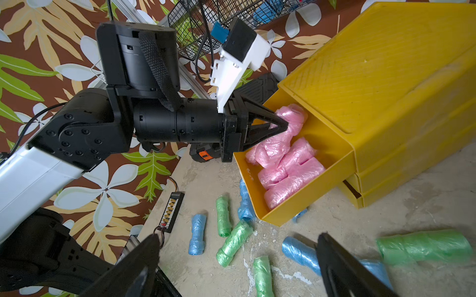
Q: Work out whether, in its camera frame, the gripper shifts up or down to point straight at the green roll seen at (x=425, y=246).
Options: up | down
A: down
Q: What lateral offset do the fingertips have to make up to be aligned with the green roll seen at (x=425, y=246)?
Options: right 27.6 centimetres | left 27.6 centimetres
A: right 27.6 centimetres
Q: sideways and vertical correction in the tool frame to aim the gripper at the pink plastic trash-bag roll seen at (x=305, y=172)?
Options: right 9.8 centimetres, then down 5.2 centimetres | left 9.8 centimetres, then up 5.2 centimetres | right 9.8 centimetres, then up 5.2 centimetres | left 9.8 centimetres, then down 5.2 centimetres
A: right 9.8 centimetres, then down 5.2 centimetres
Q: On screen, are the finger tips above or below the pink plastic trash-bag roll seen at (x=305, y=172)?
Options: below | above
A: below
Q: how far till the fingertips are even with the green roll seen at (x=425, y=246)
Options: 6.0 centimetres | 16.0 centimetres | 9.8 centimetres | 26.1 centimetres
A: 9.8 centimetres
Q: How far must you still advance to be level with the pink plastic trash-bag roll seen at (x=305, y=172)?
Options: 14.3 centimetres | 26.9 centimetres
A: 14.3 centimetres
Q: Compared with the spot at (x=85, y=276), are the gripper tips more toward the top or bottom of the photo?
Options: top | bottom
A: top
